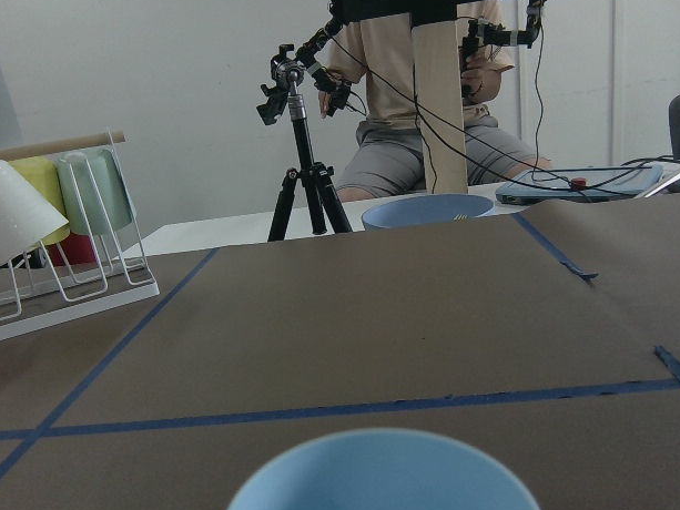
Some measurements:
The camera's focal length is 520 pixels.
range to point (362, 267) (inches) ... 21.7
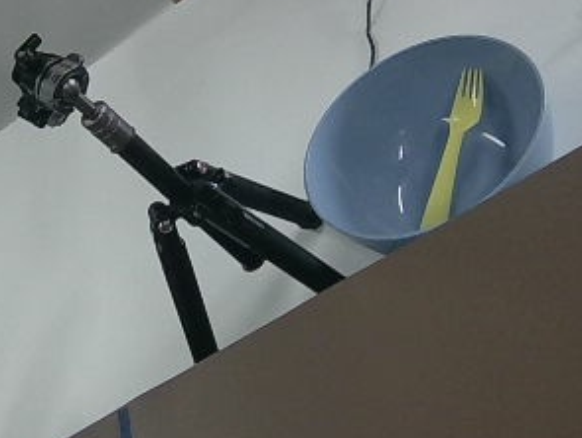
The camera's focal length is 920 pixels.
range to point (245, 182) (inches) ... 29.2
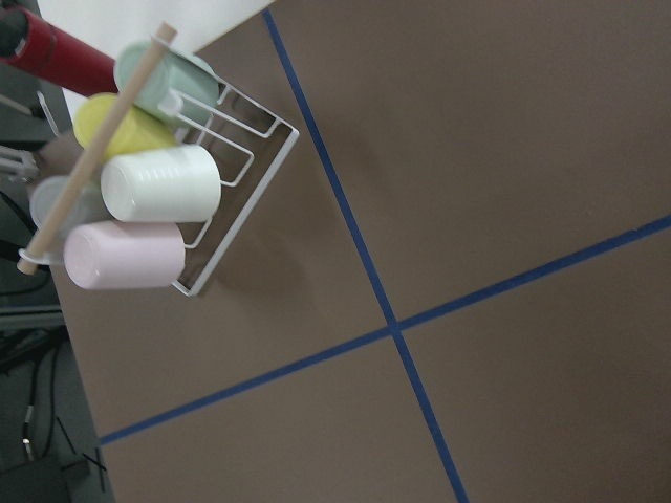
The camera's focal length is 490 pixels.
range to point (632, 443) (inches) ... 16.5
